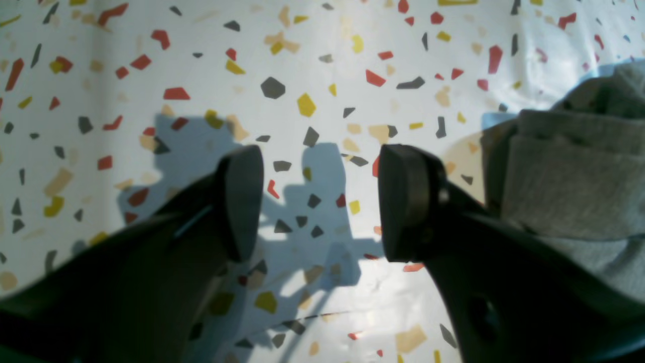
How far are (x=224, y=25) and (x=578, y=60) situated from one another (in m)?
0.24

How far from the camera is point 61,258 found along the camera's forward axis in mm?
147

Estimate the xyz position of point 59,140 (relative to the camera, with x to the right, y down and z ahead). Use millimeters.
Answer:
(-152, -25, 153)

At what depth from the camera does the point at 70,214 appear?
0.15 m

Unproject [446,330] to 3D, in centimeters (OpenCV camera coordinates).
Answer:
(7.2, 8.9, 16.6)

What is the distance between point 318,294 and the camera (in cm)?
16.0

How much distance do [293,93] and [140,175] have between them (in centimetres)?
10.1

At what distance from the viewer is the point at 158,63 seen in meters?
0.16

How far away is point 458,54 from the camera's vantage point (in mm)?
183

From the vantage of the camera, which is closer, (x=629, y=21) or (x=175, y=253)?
(x=175, y=253)

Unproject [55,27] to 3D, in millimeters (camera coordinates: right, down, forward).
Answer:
(-162, -93, 159)

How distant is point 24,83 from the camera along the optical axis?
0.505 ft

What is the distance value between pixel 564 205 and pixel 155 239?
0.648 ft

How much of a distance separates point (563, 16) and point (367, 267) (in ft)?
0.74

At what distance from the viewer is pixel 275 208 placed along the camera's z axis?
0.533ft

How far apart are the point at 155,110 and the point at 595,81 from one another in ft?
0.91

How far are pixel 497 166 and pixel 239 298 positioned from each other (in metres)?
0.18

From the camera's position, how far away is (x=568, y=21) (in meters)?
0.19

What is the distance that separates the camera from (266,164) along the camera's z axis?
0.17 meters

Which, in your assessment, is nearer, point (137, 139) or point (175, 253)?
point (175, 253)
